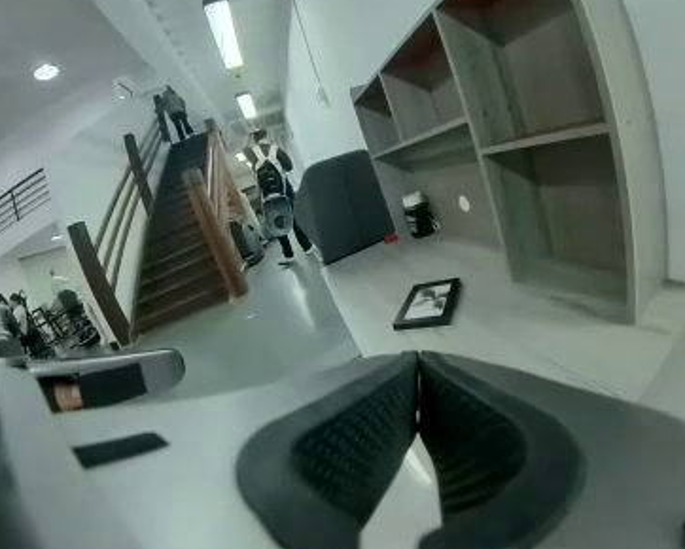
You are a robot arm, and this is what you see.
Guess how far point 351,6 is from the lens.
860 mm
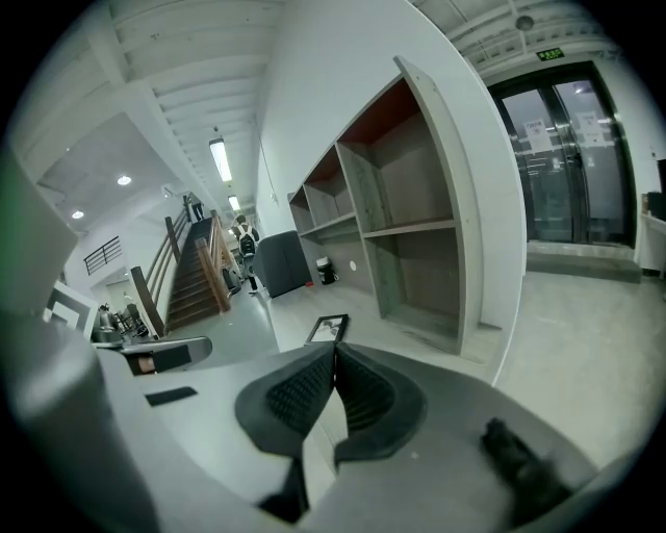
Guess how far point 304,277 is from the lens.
1185 mm
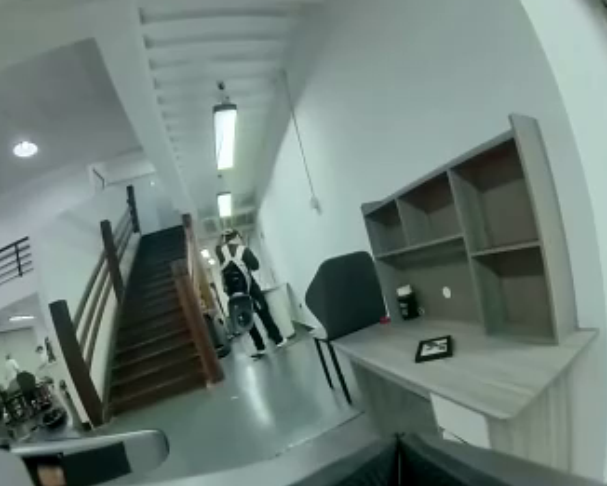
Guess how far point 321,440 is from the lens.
1223 mm
